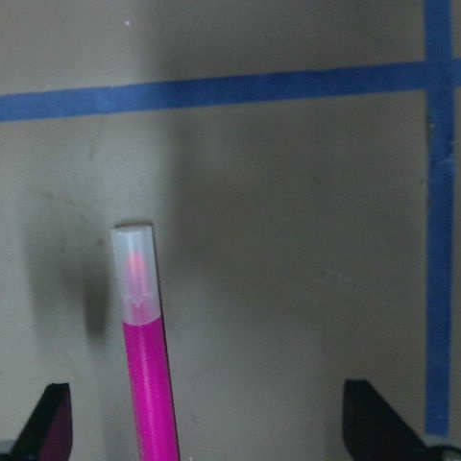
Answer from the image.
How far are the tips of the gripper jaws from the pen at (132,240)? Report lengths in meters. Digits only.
0.060
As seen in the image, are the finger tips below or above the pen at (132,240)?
below
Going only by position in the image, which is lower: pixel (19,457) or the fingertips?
pixel (19,457)
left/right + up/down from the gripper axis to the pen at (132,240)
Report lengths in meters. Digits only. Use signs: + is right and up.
[-0.026, 0.054]
